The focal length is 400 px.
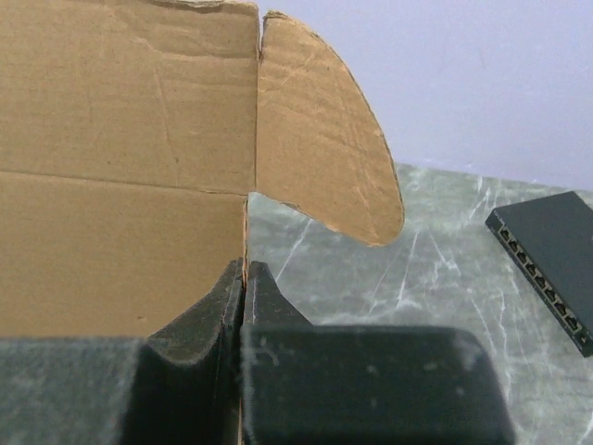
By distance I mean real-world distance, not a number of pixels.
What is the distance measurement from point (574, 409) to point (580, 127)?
11.19 inches

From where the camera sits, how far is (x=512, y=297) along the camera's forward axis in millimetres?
409

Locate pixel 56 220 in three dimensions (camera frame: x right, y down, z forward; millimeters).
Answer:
(-99, -1, 158)

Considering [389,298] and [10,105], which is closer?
[10,105]

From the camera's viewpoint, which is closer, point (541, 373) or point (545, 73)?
point (541, 373)

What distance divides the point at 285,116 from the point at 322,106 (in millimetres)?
12

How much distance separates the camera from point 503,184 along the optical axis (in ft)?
1.651

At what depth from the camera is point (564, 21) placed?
0.372m

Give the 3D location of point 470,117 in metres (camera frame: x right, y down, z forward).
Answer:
(0.192, -0.117, 0.461)

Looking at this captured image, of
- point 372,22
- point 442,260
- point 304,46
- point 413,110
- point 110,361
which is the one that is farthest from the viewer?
point 413,110

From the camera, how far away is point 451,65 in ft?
1.377

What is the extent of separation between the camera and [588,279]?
1.303ft

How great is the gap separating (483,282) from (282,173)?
353 millimetres

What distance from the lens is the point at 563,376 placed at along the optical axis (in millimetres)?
363

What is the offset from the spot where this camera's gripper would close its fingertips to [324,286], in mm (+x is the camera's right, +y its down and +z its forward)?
(45, 46, 259)

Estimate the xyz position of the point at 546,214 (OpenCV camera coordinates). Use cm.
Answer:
(26.4, -0.8, 44.5)

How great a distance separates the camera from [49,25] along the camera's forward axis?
4.38 inches

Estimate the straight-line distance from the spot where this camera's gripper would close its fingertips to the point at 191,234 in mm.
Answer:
29

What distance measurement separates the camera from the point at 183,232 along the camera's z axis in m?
0.157

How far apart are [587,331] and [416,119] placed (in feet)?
0.874

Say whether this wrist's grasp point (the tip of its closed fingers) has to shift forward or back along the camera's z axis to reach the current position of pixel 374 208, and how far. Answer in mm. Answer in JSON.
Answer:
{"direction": "back", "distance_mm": 24}

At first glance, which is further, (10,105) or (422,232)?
(422,232)

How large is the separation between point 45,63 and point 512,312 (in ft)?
1.382

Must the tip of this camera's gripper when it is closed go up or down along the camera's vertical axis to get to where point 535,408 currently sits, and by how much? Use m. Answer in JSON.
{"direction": "down", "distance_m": 0.136}

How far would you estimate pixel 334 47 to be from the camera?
0.425 meters

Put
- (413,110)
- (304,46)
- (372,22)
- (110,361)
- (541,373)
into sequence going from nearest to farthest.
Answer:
(110,361), (304,46), (541,373), (372,22), (413,110)
